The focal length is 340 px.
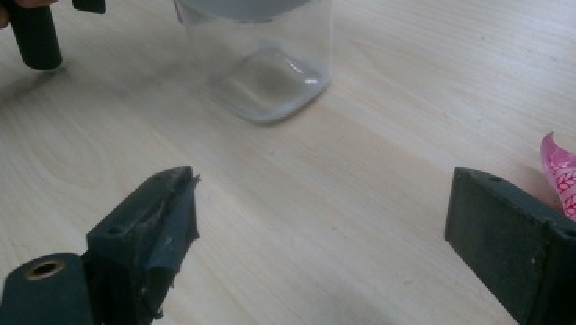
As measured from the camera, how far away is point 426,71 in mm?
234

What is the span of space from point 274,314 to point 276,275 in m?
0.02

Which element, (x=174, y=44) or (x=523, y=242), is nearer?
(x=523, y=242)

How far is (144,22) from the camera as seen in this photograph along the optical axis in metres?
0.30

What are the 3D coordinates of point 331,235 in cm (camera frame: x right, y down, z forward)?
(2.0, 3.4, 15.9)

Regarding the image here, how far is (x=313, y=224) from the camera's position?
16.3 cm

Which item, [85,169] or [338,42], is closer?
[85,169]

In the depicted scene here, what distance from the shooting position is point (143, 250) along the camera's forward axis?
0.07m

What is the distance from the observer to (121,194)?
0.18 meters

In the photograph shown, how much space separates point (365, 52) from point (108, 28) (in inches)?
8.63

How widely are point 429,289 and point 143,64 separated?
0.785 ft

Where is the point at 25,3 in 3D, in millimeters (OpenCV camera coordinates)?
(-156, -95, 201)

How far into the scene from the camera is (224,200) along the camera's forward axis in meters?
0.17

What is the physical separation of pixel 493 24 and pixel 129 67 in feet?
0.94

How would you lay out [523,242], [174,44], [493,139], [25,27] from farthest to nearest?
[174,44]
[25,27]
[493,139]
[523,242]

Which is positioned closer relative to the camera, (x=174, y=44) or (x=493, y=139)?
(x=493, y=139)

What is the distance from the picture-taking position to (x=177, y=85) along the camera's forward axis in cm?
23.7

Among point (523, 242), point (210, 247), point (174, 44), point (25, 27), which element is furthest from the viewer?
point (174, 44)

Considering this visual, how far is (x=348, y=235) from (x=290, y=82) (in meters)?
0.12

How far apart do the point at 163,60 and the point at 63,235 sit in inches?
5.78

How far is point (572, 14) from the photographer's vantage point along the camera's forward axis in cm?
27.3

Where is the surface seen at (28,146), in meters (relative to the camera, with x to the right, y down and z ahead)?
(-0.158, -0.010, 0.206)

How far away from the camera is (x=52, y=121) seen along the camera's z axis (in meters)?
0.22
